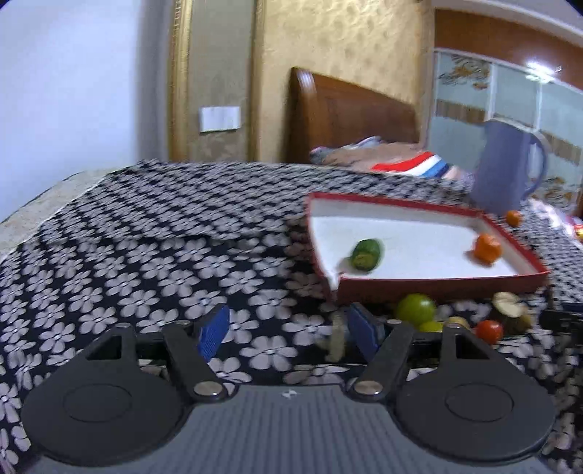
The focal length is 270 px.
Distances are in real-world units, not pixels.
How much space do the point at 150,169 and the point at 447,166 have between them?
2.183m

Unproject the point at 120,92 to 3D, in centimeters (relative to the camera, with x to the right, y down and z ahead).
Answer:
(-56.4, -50.1, 68.0)

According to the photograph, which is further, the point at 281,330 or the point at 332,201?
the point at 332,201

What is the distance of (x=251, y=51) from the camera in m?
0.895

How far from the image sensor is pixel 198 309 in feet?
0.715

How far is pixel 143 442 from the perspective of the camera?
37 mm

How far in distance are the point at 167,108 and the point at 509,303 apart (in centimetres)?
97.8

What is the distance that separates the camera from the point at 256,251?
294 millimetres

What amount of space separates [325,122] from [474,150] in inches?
106.06

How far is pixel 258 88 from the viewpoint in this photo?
3.229 feet

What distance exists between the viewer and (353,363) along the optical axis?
0.170 metres

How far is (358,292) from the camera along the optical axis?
21.2 centimetres

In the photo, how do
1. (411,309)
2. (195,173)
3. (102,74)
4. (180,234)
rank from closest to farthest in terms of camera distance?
(411,309)
(180,234)
(195,173)
(102,74)

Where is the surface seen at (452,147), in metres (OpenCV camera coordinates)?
(2.137, -1.248, 2.968)

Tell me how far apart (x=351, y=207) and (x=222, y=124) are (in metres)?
0.766

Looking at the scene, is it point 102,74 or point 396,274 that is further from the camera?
point 102,74

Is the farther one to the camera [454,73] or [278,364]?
[454,73]

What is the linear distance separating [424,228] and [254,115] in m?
0.897

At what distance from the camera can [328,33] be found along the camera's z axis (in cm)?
119.8

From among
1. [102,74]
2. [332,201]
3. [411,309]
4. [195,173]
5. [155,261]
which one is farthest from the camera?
[102,74]

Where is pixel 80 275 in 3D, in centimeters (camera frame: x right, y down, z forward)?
(-22.4, 3.5, 22.9)

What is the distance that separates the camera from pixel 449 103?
2.796 metres

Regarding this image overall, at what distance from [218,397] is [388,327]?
68 millimetres
